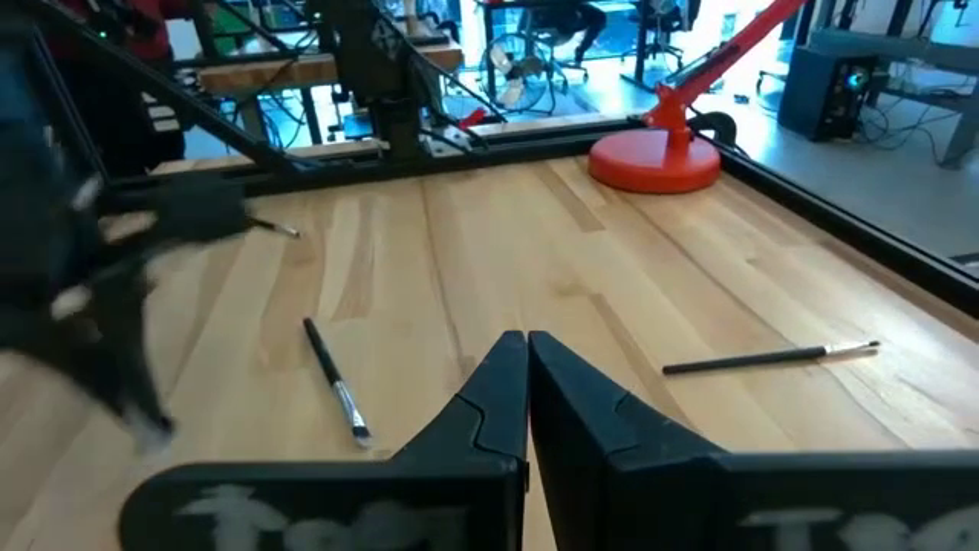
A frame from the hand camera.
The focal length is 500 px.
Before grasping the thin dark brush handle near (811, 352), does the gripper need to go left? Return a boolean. False
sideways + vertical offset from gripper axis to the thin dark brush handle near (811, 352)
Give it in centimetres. Right by 19.6 cm and down by 10.3 cm.
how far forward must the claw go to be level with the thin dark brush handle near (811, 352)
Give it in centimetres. Roughly 18.1 cm.
